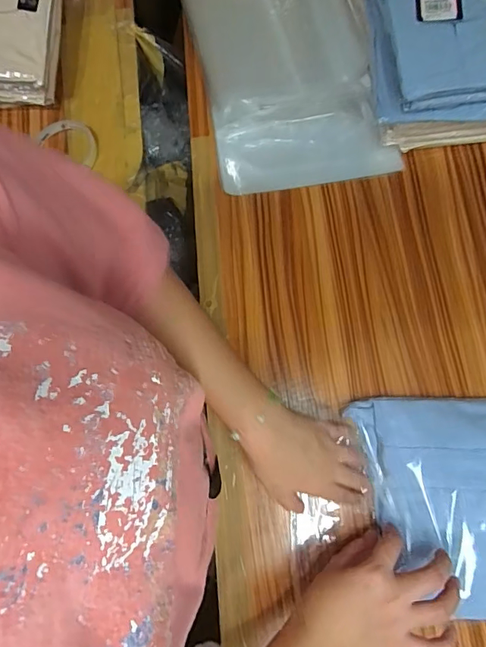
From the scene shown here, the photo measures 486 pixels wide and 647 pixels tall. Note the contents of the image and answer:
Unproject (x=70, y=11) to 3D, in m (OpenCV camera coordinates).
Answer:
(-0.268, -0.486, 0.645)

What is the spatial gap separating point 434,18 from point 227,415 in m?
0.45

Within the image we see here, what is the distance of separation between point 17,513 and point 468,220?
22.14 inches

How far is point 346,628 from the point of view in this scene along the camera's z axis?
374 millimetres

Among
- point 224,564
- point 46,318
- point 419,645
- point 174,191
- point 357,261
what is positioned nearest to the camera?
point 46,318

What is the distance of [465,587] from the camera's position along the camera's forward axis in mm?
419

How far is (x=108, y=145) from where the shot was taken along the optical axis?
566 millimetres

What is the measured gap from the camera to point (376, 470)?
1.521 ft

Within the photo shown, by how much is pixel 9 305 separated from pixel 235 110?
1.498 ft

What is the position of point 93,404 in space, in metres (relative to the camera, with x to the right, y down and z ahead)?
(-0.068, 0.036, 0.200)

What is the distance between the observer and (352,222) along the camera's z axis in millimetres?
536

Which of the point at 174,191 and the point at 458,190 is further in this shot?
the point at 174,191

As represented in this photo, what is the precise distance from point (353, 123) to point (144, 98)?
36.4cm

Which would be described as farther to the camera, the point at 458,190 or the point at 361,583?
the point at 458,190

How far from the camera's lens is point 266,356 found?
510 millimetres

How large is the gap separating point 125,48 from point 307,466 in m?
0.60

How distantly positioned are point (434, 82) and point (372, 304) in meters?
0.24

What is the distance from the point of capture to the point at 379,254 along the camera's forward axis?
531 mm

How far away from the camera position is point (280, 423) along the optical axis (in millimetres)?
383

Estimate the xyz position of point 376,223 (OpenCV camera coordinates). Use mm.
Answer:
(167, -126, 538)

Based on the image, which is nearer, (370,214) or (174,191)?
(370,214)

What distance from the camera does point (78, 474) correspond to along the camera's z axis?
0.19 m

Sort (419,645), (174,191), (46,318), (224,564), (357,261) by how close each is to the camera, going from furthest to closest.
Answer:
1. (174,191)
2. (357,261)
3. (224,564)
4. (419,645)
5. (46,318)
